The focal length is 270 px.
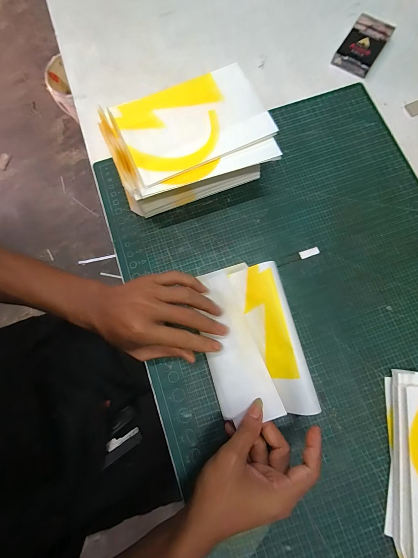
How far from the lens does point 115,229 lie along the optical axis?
396 mm

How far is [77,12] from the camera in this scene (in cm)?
52.2

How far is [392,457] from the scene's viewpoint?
1.044ft

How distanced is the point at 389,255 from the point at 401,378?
0.532 ft

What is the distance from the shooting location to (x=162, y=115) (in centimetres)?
34.4

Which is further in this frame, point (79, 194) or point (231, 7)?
point (79, 194)

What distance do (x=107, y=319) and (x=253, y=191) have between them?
0.892ft

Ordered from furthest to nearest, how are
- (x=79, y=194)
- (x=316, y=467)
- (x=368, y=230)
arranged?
(x=79, y=194) > (x=368, y=230) > (x=316, y=467)

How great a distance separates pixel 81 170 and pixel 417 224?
1.299 m

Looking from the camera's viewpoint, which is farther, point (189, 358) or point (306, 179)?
point (306, 179)

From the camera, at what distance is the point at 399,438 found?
12.26 inches

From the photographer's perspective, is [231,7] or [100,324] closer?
[100,324]

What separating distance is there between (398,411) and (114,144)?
0.473 m

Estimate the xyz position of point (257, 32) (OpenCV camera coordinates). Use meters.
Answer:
(0.082, -0.422, 0.463)

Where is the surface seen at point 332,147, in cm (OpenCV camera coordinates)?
(19.1, -20.3, 41.7)

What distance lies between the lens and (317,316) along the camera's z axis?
0.362m

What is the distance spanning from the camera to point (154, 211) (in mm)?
391

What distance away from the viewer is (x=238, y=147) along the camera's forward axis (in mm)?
333

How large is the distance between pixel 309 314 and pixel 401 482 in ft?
0.671

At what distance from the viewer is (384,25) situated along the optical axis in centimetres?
44.0

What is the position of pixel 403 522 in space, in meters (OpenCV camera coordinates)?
(0.210, 0.262, 0.291)

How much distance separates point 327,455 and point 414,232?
1.053 feet

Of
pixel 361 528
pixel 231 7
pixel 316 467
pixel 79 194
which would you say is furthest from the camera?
pixel 79 194
